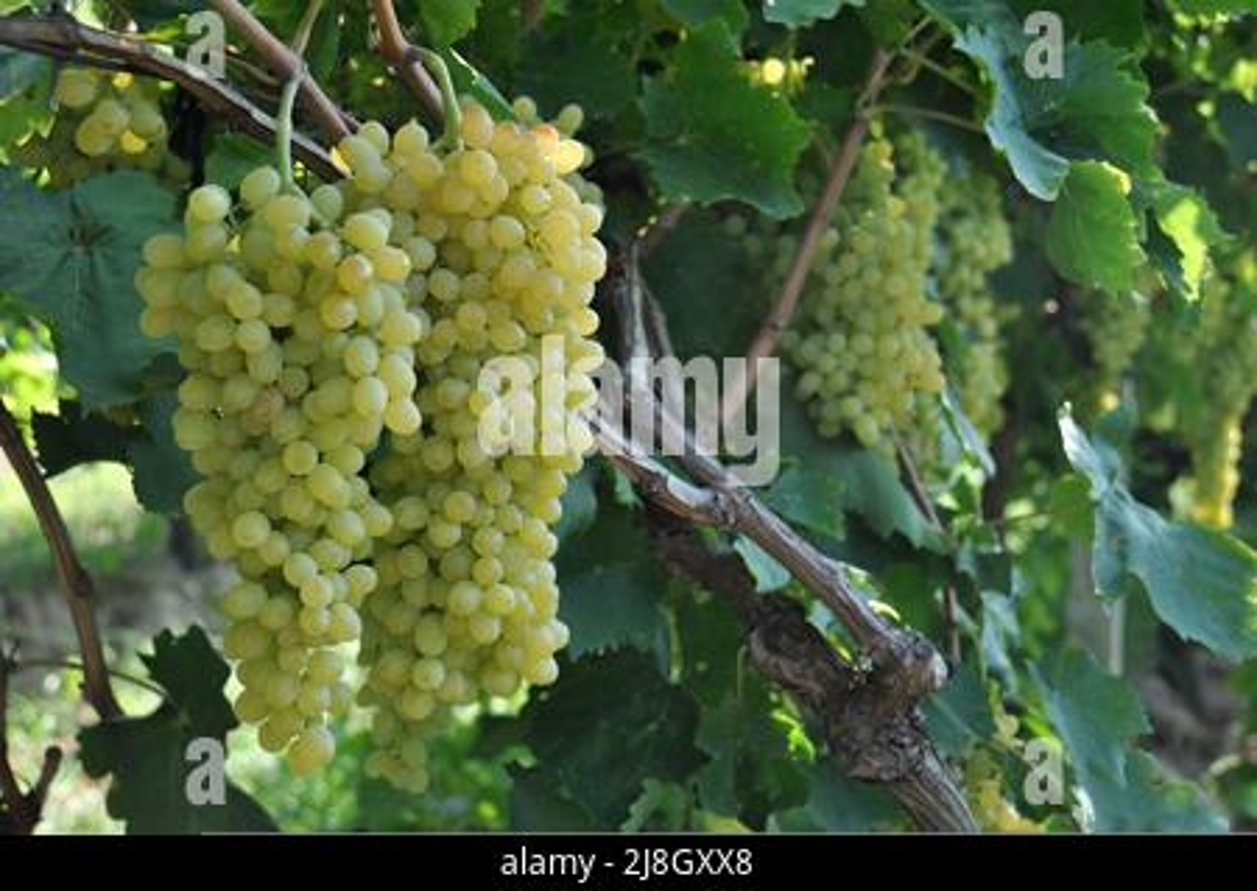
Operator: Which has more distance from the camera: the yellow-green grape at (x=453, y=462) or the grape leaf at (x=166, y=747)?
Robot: the grape leaf
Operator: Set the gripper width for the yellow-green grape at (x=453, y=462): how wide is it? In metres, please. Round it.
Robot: approximately 0.1 metres
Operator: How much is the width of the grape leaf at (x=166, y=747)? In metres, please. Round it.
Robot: approximately 0.1 metres
